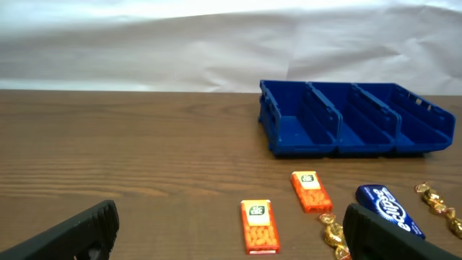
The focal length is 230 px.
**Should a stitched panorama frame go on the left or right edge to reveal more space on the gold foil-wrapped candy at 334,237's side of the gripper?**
right

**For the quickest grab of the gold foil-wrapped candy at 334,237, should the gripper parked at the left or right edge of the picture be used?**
right

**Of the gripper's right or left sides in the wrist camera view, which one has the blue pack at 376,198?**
right

